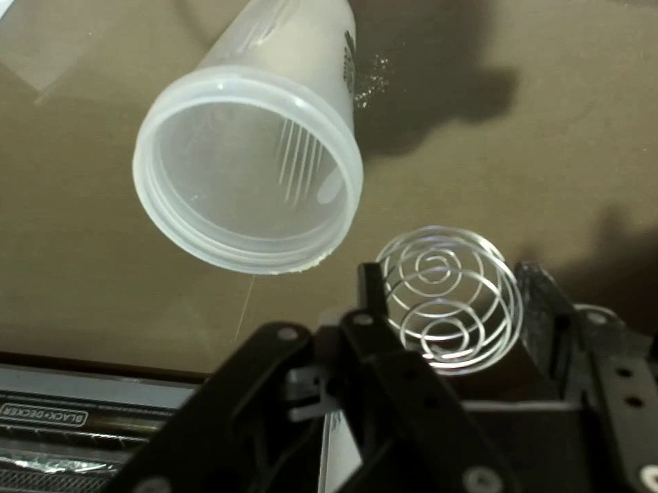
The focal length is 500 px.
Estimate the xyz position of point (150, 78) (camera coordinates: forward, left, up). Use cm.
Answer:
(37.9, 13.1, 12.4)

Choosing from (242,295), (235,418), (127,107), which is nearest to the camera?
(235,418)

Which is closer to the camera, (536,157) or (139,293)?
(536,157)

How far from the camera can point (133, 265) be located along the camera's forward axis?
522mm

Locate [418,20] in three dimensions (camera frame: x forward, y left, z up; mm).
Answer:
(330, -59, 149)

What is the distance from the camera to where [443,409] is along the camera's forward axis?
85 mm

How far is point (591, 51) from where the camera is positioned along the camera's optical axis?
0.33 meters

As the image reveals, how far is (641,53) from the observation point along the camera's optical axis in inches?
12.93

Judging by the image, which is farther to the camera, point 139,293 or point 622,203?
point 139,293

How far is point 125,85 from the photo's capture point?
385mm

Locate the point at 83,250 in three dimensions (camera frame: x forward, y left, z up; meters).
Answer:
(0.514, 0.241, -0.004)

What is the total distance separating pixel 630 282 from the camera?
1.560 ft

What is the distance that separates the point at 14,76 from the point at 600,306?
558mm

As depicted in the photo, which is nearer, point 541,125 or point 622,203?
point 541,125

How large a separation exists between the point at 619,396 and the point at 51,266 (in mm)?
558

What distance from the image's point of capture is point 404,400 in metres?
0.09

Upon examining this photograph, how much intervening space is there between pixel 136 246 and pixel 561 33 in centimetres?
40.9

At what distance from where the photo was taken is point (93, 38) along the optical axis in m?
0.36

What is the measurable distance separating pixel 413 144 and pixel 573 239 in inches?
7.10

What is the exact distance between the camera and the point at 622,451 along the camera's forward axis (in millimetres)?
72

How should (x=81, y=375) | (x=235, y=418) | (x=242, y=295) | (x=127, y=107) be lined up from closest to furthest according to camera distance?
(x=235, y=418)
(x=127, y=107)
(x=242, y=295)
(x=81, y=375)

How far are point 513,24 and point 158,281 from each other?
0.41m

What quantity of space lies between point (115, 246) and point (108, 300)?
89 mm
